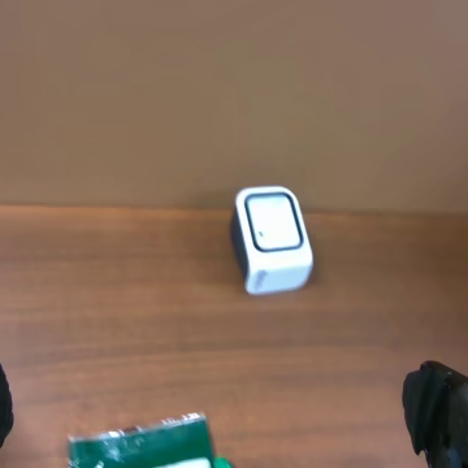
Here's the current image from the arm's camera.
**Question:** What is the fingertip distance to the long green packet, in centimetres? Round it.
**Answer:** Around 38 cm

